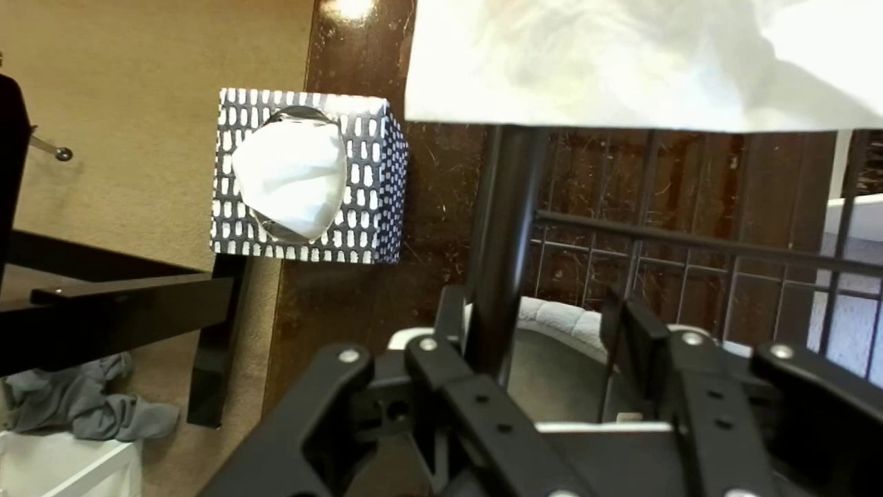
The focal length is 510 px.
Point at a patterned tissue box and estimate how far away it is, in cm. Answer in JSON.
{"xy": [360, 240], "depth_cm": 33.5}
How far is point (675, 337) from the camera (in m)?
0.127
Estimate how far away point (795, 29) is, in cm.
13.1
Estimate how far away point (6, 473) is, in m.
1.274
